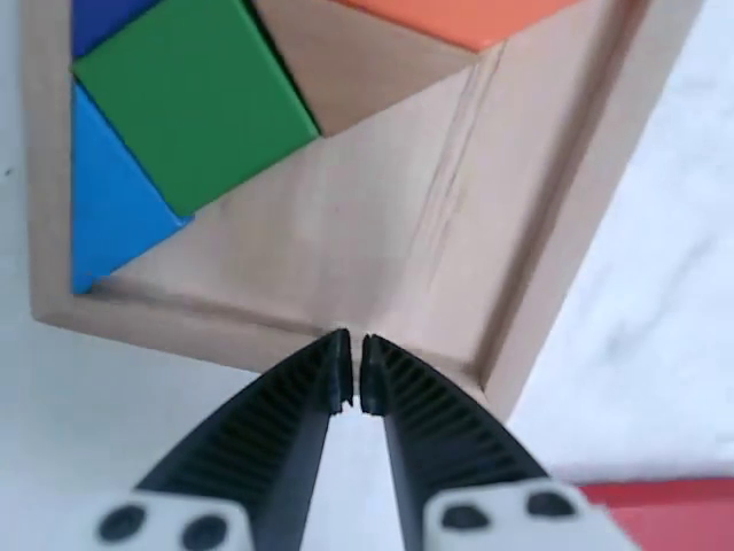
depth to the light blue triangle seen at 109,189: 0.122 meters.
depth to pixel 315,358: 0.118 meters.
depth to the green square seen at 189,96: 0.112 meters.
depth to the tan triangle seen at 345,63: 0.107 meters.
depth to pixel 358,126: 0.118 meters.
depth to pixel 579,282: 0.132 meters.
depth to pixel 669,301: 0.133 meters.
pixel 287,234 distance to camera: 0.130 meters.
